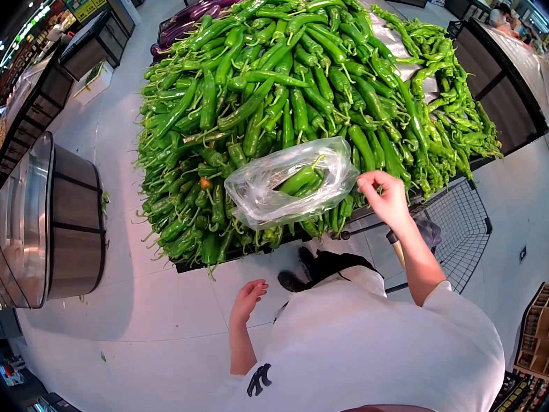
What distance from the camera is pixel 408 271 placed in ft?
1.20

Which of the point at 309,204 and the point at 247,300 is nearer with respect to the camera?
the point at 309,204

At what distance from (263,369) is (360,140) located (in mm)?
534

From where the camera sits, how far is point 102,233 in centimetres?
160.7

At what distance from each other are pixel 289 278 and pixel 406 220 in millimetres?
1164

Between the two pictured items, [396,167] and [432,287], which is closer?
[432,287]

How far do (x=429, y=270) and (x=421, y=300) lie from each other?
0.09 m

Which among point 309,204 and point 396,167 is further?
point 396,167

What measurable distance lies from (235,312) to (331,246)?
47.33 inches

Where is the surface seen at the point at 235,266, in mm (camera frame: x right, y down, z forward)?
(-289, 444, 1520)

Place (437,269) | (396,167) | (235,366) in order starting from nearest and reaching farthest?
(437,269) → (235,366) → (396,167)

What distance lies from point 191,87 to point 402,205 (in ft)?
1.77

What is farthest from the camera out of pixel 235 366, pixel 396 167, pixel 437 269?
pixel 396 167

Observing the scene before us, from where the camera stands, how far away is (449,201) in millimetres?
1043

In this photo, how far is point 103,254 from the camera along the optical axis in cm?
157.7

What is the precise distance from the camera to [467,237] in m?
0.96

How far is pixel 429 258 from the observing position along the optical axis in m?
0.33

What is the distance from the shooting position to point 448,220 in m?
1.05

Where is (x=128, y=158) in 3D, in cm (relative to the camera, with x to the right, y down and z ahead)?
(-143.6, -46.4, 171.2)

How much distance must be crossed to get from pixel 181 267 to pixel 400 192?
67.4 centimetres

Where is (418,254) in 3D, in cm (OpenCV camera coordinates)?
(27.1, 9.2, 33.2)

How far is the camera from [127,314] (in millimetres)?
1425

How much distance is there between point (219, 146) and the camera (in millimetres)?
504
